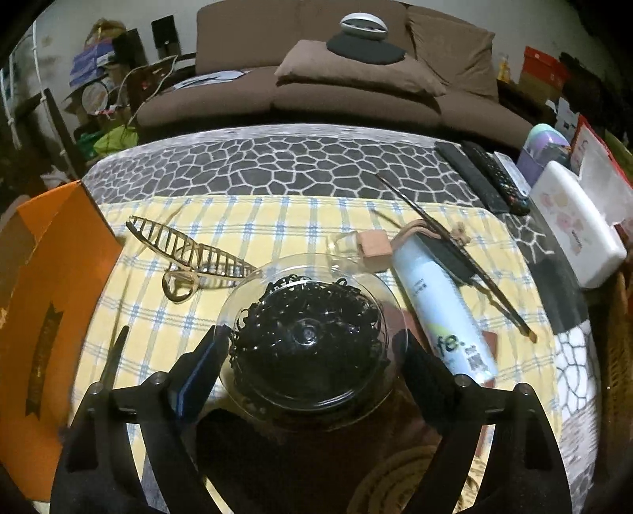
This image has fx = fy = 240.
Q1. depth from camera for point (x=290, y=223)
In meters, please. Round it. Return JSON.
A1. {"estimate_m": 0.22}

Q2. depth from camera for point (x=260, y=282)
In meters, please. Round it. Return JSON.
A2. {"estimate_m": 0.12}

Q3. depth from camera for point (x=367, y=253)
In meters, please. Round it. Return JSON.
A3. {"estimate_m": 0.17}

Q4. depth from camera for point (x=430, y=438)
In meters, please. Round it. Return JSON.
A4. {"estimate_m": 0.11}

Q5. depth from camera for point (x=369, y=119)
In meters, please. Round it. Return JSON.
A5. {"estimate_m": 0.70}

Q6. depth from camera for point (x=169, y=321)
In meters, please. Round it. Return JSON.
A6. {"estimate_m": 0.16}

